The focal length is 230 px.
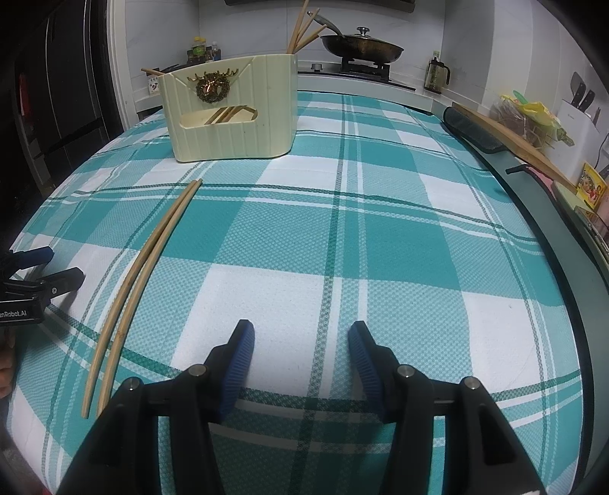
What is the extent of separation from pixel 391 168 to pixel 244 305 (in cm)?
22.8

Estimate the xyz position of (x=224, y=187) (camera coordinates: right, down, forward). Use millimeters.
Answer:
(-76, -76, 215)

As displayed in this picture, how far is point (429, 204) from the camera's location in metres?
0.20

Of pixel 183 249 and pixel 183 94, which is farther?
pixel 183 94

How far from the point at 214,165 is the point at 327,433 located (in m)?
0.28

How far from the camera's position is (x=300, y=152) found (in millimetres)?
266

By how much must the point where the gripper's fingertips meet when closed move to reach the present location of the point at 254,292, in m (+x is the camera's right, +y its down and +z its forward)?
(-0.030, -0.019, 0.012)

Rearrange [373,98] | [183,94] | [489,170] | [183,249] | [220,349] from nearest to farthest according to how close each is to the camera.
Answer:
[220,349]
[183,249]
[183,94]
[489,170]
[373,98]

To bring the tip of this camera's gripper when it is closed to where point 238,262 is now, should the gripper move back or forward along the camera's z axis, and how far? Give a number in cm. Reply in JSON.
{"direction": "forward", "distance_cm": 2.6}

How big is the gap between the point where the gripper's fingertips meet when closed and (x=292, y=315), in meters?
0.009

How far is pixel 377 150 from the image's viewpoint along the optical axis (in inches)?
10.97

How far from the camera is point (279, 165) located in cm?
24.3

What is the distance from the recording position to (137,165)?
0.27 meters

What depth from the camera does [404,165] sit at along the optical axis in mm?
257

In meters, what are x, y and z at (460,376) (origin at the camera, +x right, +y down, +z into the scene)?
(0.094, 0.066, 0.102)

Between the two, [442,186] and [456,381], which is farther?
[442,186]

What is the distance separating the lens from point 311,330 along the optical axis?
126mm

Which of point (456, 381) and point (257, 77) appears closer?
point (456, 381)

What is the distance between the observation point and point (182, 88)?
0.586ft

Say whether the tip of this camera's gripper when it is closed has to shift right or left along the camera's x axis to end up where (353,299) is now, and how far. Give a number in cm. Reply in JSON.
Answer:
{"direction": "right", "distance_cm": 3.1}

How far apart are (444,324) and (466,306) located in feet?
0.09

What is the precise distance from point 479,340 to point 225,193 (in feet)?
0.80

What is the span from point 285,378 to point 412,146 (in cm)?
36.1

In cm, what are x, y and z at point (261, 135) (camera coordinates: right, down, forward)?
(-4.4, -14.3, 23.2)

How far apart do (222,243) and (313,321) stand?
0.292ft

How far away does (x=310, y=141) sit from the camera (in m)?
0.29

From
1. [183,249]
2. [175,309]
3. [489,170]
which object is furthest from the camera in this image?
[489,170]
